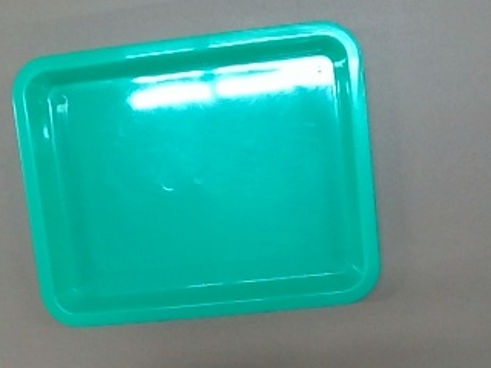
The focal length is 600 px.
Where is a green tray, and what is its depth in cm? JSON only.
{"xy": [203, 177], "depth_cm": 58.9}
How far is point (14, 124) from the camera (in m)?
0.60
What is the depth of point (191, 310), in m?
0.58
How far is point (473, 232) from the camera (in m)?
0.58
